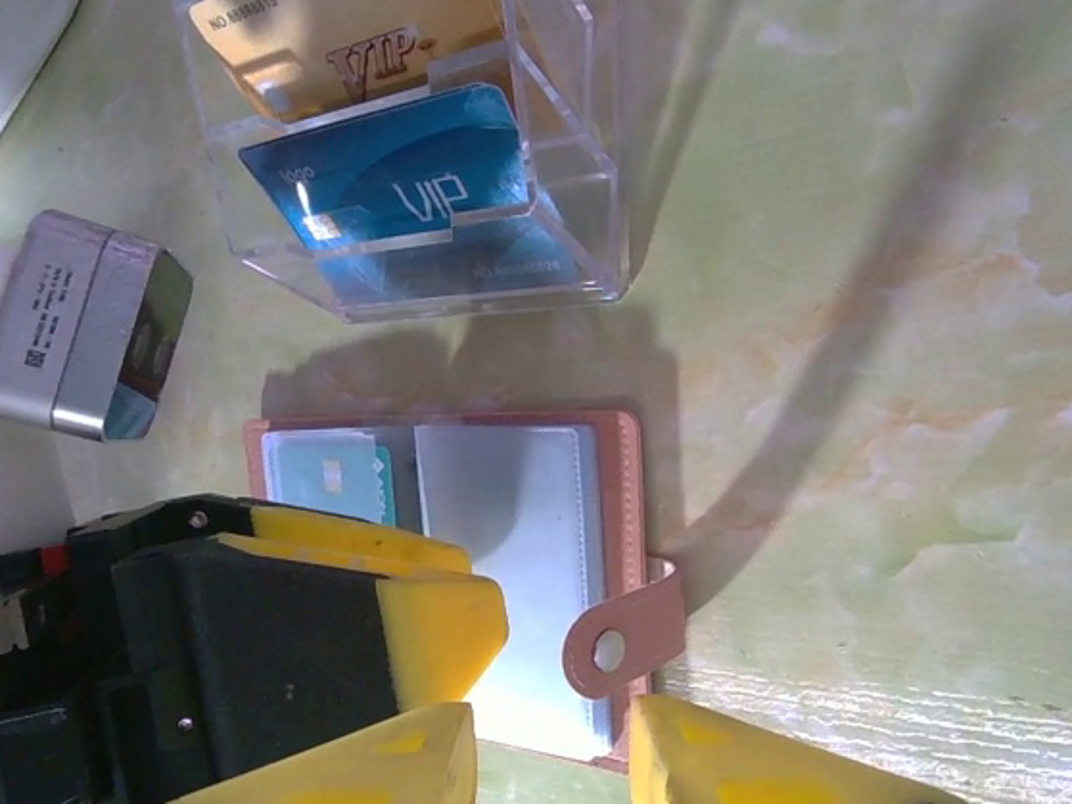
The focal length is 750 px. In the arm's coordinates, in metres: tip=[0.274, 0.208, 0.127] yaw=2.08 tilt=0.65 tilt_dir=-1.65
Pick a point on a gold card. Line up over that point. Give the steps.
Gold card: pixel (332, 48)
Spot straight below the gripper: (787, 548)
Gap right in the picture ≈ -0.100 m
Gap up in the picture ≈ 0.128 m
Picture right, in the arm's axes = (cos(yaw), sin(yaw)) = (cos(2.08), sin(2.08)) = (-0.487, 0.873)
Picture up, in the arm's axes = (-sin(yaw), cos(yaw)) = (-0.873, -0.487)
Move = gap right × picture right + gap up × picture up = -0.100 × (-0.487, 0.873) + 0.128 × (-0.873, -0.487) = (-0.063, -0.150) m
Goal = tip + move = (0.274, 0.208) + (-0.063, -0.150) = (0.211, 0.058) m
Distance to move = √((-0.063)² + (-0.150)²) = 0.163 m
Lined up before moving (within 0.02 m)? 0.163 ≥ 0.02, so no
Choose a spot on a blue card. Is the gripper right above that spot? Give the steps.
Blue card: pixel (399, 192)
Spot straight below the gripper: (787, 548)
Gap right in the picture ≈ -0.091 m
Gap up in the picture ≈ 0.093 m
Picture right, in the arm's axes = (cos(yaw), sin(yaw)) = (cos(2.08), sin(2.08)) = (-0.487, 0.873)
Picture up, in the arm's axes = (-sin(yaw), cos(yaw)) = (-0.873, -0.487)
Move = gap right × picture right + gap up × picture up = -0.091 × (-0.487, 0.873) + 0.093 × (-0.873, -0.487) = (-0.037, -0.125) m
Goal = tip + move = (0.274, 0.208) + (-0.037, -0.125) = (0.237, 0.083) m
Distance to move = √((-0.037)² + (-0.125)²) = 0.130 m
Lined up (within 0.02 m)? 0.130 ≥ 0.02, so no
